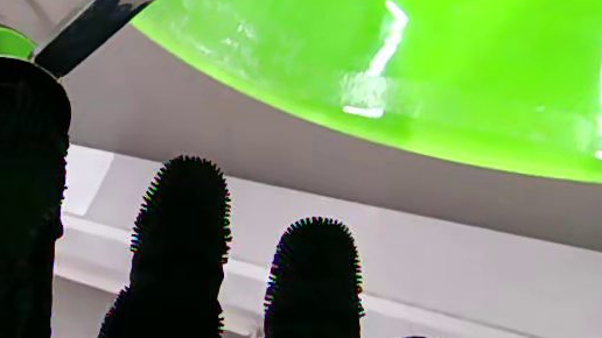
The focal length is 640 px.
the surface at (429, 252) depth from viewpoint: 42.2 cm
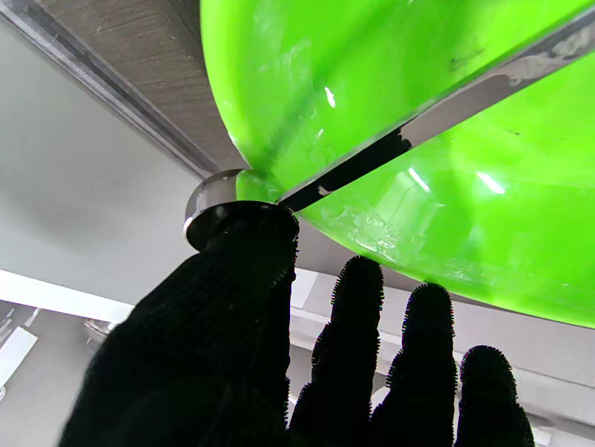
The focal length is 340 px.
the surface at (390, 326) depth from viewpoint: 39.1 cm
